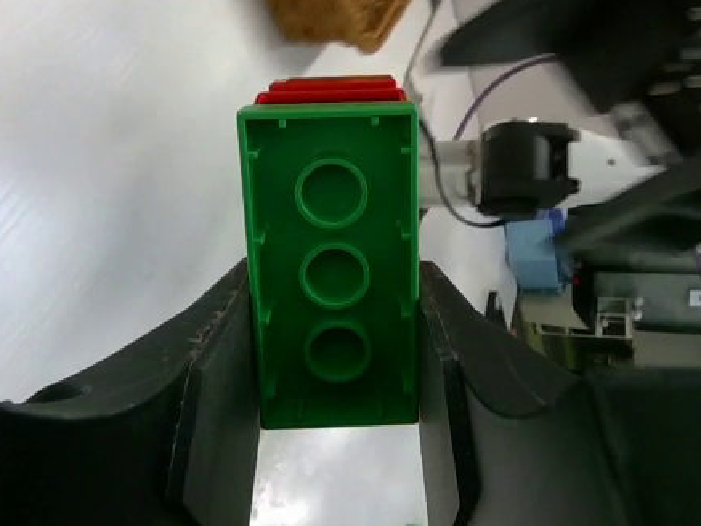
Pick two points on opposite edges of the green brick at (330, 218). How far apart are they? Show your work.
True size: about 6.5 cm
Endpoints: (327, 104), (336, 425)
Size in pixels = sqrt((336 - 327)^2 + (425 - 104)^2) = 321 px
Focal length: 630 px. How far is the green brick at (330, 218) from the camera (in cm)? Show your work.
Distance from the camera = focal length * true size / size in pixels = 630 * 6.5 / 321 = 12.8 cm
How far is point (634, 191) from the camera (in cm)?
20.7
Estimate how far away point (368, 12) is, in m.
0.475
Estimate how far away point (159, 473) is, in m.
0.068
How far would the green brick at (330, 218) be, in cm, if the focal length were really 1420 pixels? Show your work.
Distance from the camera = focal length * true size / size in pixels = 1420 * 6.5 / 321 = 28.8 cm
